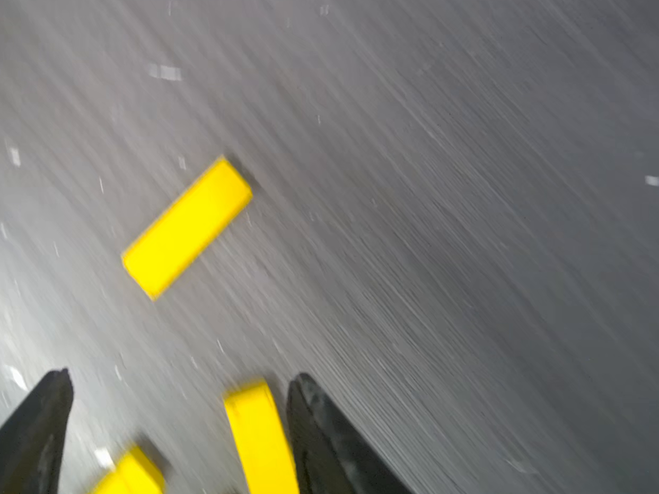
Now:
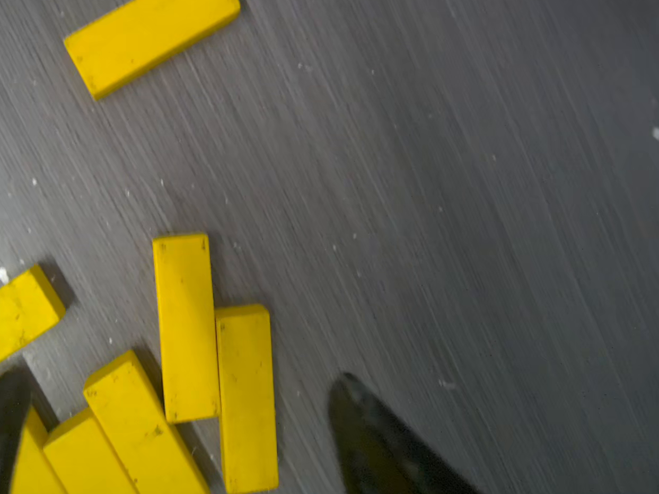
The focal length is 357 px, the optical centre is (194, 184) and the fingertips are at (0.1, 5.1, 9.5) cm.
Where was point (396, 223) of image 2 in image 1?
[430, 326]
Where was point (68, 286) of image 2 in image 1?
[162, 457]
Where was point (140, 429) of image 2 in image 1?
out of view
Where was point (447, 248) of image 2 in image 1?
[484, 337]
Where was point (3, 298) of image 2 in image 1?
[114, 485]
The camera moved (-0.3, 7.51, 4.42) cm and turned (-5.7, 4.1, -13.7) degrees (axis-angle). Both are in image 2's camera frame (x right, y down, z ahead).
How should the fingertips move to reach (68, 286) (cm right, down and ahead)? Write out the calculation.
Match in image 1: (162, 457)
Lens distortion: small, but non-square pixels can throw off triangulation
Estimated depth ≈ 19.1 cm
Right of the camera ≈ -6.8 cm
Down from the camera ≈ 5.1 cm
Offset = (right, down, depth) - fingertips = (-6.8, 5.1, 19.1) - (0.1, 5.1, 9.5) = (-6.9, 0.0, 9.6) cm
Between the fingers? no
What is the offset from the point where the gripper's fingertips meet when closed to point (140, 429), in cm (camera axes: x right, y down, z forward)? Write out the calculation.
Match in image 1: out of view, so can't triangulate
Estimated depth ≈ 18.4 cm
Right of the camera ≈ -2.8 cm
Down from the camera ≈ 11.8 cm
Offset = (right, down, depth) - fingertips = (-2.8, 11.8, 18.4) - (0.1, 5.1, 9.5) = (-2.9, 6.7, 8.9) cm
Between the fingers? no
